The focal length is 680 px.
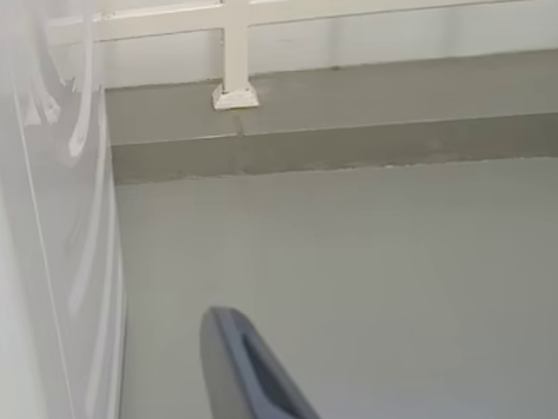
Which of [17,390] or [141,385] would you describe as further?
[141,385]

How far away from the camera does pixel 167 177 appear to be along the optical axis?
3.500 feet

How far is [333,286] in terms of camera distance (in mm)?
870

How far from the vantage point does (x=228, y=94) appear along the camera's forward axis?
109.3 cm

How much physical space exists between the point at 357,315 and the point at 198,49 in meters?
0.542

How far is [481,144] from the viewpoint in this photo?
1117 mm

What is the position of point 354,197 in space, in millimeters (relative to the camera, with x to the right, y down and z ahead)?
(99, -17, 1042)

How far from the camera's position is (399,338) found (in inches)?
31.52

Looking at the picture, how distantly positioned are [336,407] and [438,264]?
27.7 cm

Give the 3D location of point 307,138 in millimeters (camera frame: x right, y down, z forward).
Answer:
(38, -103, 1071)

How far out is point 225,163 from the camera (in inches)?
41.87

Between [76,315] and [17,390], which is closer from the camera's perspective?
[17,390]

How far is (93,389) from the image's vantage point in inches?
18.46

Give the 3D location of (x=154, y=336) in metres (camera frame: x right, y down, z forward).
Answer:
(-0.136, 0.145, 0.771)

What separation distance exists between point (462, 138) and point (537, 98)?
0.136m

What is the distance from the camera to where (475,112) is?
1.119 metres

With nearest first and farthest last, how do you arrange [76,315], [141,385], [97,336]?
[76,315], [97,336], [141,385]

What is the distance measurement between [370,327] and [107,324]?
341mm

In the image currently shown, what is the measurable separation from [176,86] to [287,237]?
389mm

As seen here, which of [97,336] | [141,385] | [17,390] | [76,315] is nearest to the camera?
[17,390]

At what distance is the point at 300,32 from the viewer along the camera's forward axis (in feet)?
4.036

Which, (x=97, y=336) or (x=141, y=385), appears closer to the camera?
(x=97, y=336)

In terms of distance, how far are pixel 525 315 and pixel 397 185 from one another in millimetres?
286
